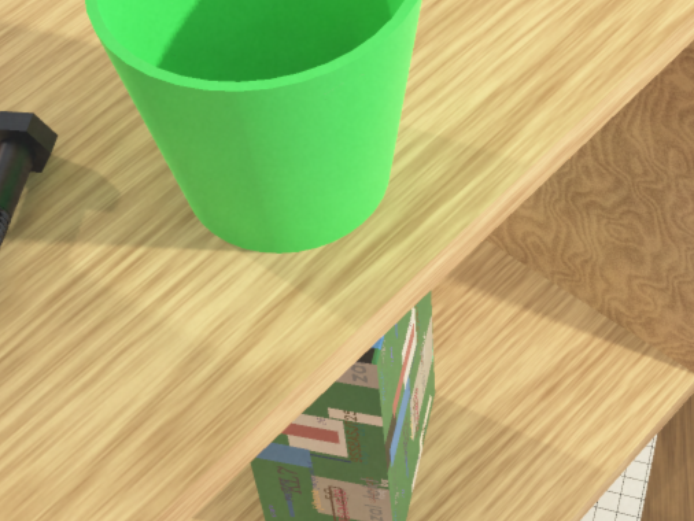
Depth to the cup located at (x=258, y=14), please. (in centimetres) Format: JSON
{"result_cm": 39.1}
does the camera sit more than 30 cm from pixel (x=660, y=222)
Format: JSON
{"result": true}
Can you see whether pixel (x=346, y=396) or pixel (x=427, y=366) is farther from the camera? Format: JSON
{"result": "pixel (x=427, y=366)"}
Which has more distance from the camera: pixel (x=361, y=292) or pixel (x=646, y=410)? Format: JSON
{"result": "pixel (x=646, y=410)"}
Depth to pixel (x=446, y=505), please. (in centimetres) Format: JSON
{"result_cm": 65.1}
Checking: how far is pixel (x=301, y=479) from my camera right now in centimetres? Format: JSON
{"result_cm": 59.0}
